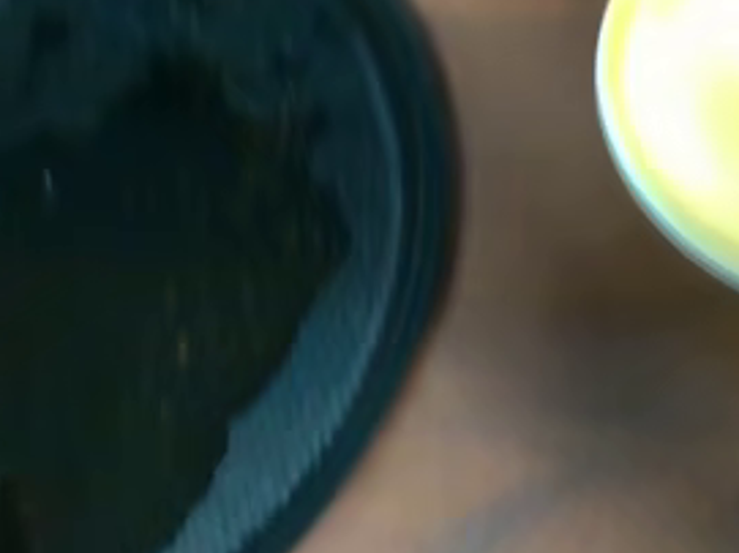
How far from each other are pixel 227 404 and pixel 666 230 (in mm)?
165

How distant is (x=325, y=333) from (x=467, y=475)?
6.8 cm

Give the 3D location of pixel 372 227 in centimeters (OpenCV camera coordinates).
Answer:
(0.2, -1.8, 32.1)

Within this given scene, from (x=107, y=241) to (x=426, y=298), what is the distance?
0.394 ft

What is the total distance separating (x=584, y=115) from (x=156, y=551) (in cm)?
21.3

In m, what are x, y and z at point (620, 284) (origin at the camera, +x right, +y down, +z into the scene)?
(0.089, 0.003, 0.306)

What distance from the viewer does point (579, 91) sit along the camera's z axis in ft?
1.09

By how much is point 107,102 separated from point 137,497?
0.15 m

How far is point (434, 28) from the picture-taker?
1.155ft

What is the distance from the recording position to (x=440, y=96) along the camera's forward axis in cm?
34.0

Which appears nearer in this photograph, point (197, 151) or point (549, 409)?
point (549, 409)

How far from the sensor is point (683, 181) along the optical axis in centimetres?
30.8

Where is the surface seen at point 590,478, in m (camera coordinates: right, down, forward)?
(0.072, 0.066, 0.287)

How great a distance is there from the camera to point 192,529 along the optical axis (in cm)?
29.5

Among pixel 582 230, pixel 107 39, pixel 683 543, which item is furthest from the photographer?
pixel 107 39

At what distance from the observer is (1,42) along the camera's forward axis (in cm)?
37.0

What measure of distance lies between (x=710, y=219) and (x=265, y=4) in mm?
194

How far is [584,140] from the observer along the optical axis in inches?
12.85

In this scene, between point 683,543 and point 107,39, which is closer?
point 683,543

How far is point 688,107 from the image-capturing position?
317 millimetres

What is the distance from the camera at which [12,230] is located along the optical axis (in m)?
0.34

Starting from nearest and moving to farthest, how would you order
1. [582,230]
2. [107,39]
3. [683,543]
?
[683,543], [582,230], [107,39]
